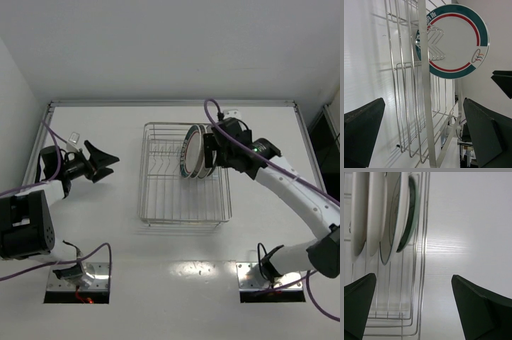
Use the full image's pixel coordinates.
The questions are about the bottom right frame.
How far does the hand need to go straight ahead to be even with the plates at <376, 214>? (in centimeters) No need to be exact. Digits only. 8
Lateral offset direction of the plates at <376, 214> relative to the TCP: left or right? left
